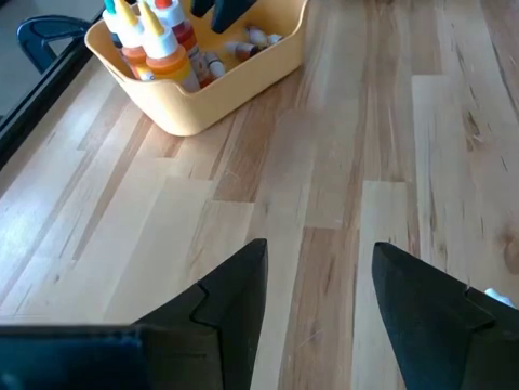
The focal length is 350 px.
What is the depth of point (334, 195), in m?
0.292
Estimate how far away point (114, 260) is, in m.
0.278
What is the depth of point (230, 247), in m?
0.274
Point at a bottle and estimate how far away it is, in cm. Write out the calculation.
Position in the image: (167, 54)
Endpoints: (146, 60), (176, 41)
Size in pixels = √((176 - 146)² + (60 - 41)²) = 36 px
Real size ≈ 3.0 cm
Depth = focal length · real size / size in pixels = 350 · 3.0 / 36 = 29.2 cm
